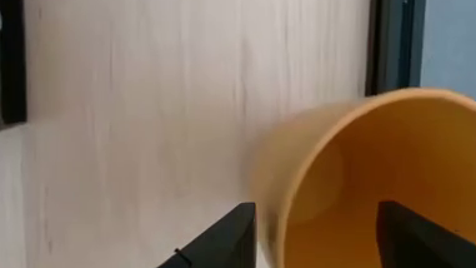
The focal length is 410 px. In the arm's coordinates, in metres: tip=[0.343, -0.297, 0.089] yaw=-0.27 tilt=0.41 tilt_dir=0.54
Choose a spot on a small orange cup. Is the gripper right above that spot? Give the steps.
Small orange cup: pixel (424, 172)
Spot straight below the gripper: (241, 173)
Offset right in the picture ≈ 0.056 m
Offset up in the picture ≈ 0.006 m
Picture right, in the arm's axes = (cos(yaw), sin(yaw)) = (cos(-0.27), sin(-0.27)) = (0.964, -0.267)
Picture up, in the arm's axes = (-sin(yaw), cos(yaw)) = (0.267, 0.964)
Move = offset right × picture right + offset up × picture up = 0.056 × (0.964, -0.267) + 0.006 × (0.267, 0.964) = (0.056, -0.009) m
Goal = tip + move = (0.343, -0.297) + (0.056, -0.009) = (0.399, -0.306) m
Distance to move = √(0.056² + (-0.009)²) = 0.057 m
Lined up (within 0.02 m)? 0.057 ≥ 0.02, so no
